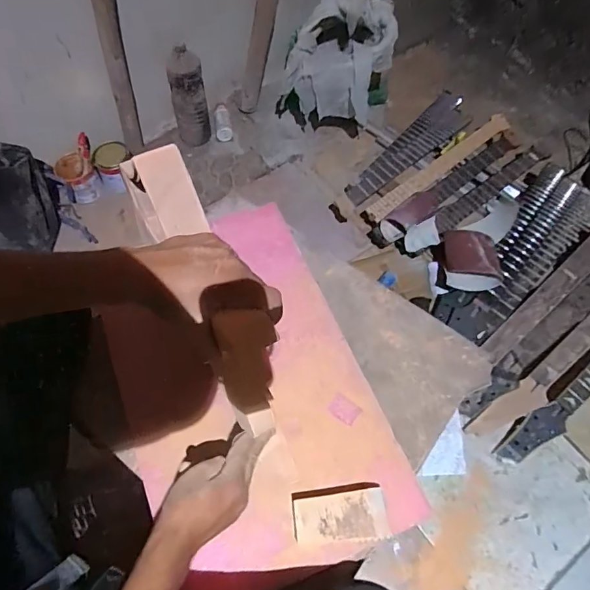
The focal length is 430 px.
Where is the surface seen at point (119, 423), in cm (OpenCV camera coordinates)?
(-24.5, 17.9, 58.7)

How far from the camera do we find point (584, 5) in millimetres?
1359

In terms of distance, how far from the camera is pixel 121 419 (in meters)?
0.59

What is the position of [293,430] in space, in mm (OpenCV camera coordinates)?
(-4, 184, 589)

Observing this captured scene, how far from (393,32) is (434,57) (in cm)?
52.3

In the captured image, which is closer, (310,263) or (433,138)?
(310,263)

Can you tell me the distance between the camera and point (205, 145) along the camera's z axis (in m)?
1.36

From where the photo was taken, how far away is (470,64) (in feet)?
5.18

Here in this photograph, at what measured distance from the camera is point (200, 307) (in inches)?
15.28

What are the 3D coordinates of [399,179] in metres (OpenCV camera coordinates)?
(0.288, -0.324, 1.229)

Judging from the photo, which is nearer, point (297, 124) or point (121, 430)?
point (121, 430)

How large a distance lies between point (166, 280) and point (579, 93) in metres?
1.63

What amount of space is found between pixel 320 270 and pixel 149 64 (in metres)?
0.87

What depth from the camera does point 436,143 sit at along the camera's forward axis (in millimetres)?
1296

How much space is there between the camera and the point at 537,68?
1505 mm

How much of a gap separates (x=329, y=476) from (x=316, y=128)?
1156 millimetres

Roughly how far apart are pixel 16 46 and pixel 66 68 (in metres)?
0.11

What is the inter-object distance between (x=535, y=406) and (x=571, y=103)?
3.469ft

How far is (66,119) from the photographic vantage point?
44.43 inches

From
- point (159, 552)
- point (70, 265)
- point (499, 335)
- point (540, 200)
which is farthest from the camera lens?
point (540, 200)

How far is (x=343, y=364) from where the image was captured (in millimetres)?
635

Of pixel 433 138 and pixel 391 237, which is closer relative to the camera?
pixel 391 237

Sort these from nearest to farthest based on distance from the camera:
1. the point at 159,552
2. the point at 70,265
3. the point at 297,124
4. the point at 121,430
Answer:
the point at 70,265, the point at 159,552, the point at 121,430, the point at 297,124
